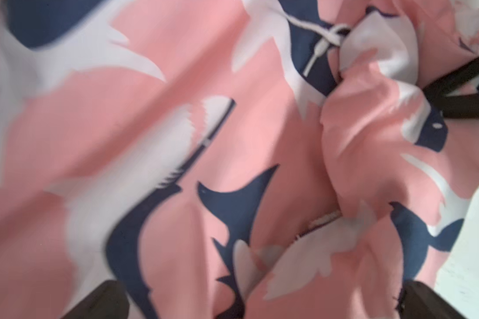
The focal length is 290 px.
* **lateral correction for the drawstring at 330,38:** 0.044 meters right.
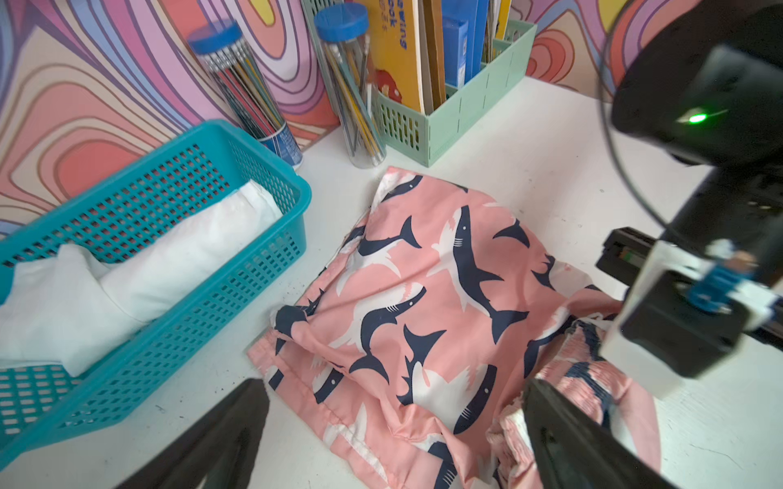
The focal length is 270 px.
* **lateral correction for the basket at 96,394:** 0.266 meters left.
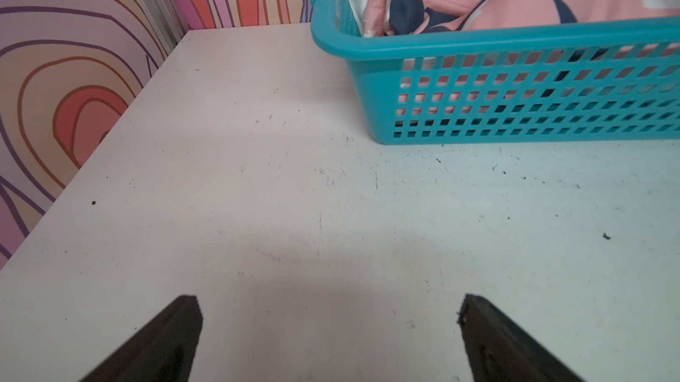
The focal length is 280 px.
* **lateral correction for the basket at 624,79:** 0.178 meters right.
